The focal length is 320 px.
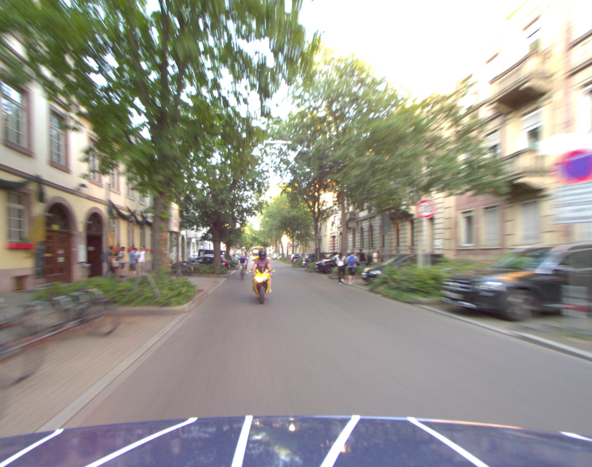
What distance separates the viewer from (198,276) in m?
20.0

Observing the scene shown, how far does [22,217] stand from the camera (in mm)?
10412

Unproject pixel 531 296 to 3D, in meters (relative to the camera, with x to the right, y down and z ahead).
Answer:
(4.95, 1.41, 7.58)

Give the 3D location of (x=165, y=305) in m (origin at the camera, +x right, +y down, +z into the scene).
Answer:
(-3.54, 1.94, 7.92)

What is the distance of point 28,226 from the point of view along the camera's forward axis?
10497mm

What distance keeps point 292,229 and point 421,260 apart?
2753 centimetres

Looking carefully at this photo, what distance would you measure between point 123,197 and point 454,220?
19952 millimetres

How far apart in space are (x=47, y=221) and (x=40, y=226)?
3.14m

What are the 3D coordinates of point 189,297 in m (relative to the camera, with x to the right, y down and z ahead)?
(-3.22, 1.90, 8.91)

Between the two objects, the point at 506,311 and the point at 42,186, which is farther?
the point at 42,186

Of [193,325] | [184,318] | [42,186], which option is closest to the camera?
[193,325]

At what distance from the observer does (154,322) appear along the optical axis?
726cm

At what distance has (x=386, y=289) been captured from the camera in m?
12.3

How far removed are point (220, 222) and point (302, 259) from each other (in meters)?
17.4

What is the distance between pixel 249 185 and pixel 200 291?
1117 cm

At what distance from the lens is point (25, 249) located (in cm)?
995

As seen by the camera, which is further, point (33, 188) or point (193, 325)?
point (33, 188)

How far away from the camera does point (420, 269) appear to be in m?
11.7

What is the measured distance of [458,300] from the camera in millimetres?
8020

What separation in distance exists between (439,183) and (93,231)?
54.1ft

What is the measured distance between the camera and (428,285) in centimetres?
1007

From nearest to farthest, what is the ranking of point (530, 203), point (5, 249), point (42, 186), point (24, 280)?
point (5, 249)
point (24, 280)
point (42, 186)
point (530, 203)

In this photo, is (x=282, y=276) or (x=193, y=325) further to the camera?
(x=282, y=276)
